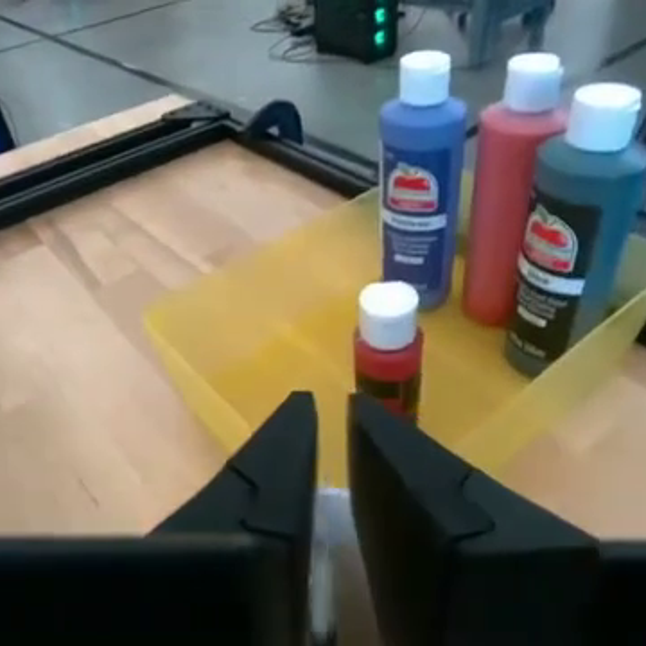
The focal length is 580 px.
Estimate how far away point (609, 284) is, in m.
0.302
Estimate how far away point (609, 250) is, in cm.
28.6
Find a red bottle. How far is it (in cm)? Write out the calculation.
Position in the image: (388, 334)
Endpoints: (354, 351), (422, 351)
Span in the image = 422 - 354 = 68 px
True span ≈ 3.2 cm
Depth = focal length * true span / span in the image = 580 * 3.2 / 68 = 27.3 cm
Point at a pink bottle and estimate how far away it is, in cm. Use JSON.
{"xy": [524, 119], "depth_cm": 30.5}
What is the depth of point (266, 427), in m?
0.088
